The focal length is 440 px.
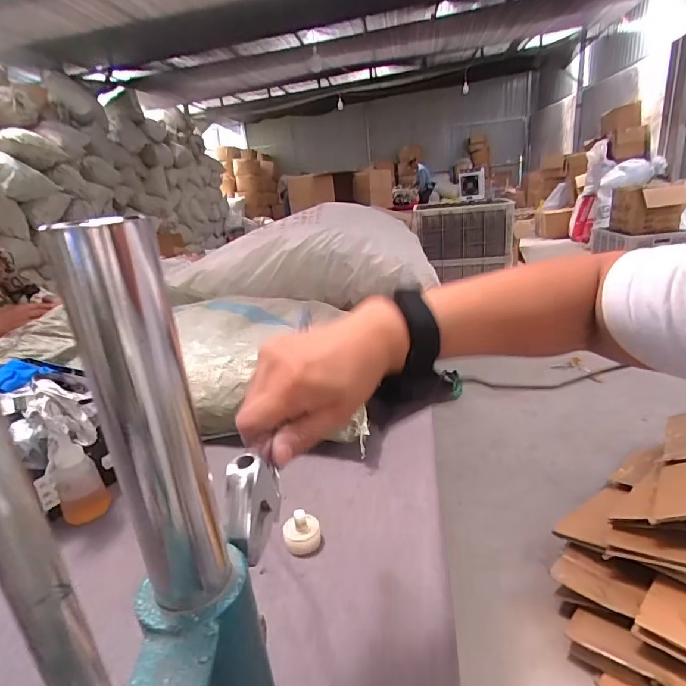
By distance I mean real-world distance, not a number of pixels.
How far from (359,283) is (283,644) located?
2.898 ft

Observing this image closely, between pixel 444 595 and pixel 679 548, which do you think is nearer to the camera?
pixel 444 595

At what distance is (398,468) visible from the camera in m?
0.555

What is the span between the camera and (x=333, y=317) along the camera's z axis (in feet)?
3.430

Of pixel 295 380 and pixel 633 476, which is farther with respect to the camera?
pixel 633 476

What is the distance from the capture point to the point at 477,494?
4.930 feet

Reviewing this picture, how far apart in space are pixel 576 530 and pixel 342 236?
1.006 meters

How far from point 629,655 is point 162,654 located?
116.1 centimetres

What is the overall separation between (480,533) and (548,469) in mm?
371

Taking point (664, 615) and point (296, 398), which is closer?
point (296, 398)

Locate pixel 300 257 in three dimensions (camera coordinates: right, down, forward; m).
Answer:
(-0.111, -0.223, 1.152)

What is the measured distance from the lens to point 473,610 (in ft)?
3.805

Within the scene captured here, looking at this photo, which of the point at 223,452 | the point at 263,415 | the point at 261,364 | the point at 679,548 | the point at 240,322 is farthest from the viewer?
the point at 679,548

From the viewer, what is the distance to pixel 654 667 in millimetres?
899

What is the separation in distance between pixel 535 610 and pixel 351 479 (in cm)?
91.5

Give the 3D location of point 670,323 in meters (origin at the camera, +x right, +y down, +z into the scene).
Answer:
(0.207, -0.013, 0.279)

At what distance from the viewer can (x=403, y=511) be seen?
0.476 metres

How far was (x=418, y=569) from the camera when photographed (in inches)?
16.53

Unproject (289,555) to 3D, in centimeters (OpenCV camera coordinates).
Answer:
(-5.5, 21.8, 45.5)

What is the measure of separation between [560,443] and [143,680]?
68.46 inches

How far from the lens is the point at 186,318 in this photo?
0.878 metres

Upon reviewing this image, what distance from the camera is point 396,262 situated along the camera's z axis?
116.3 centimetres

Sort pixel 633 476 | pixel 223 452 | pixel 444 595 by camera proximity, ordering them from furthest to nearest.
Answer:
1. pixel 633 476
2. pixel 223 452
3. pixel 444 595
